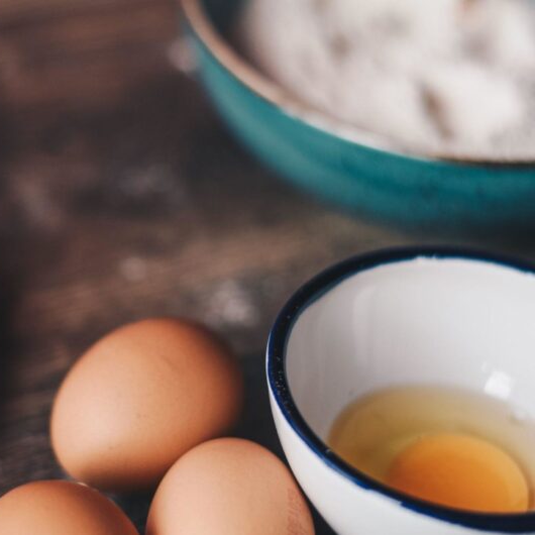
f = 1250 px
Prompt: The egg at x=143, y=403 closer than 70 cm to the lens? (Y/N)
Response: Y.

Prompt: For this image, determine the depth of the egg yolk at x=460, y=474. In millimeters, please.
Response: 334 mm.

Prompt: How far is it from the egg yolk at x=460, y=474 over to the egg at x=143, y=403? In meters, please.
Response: 0.087 m.

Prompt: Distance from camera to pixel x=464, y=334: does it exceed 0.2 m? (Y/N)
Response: Y.

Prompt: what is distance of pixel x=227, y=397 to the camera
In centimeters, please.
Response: 34.2 cm.

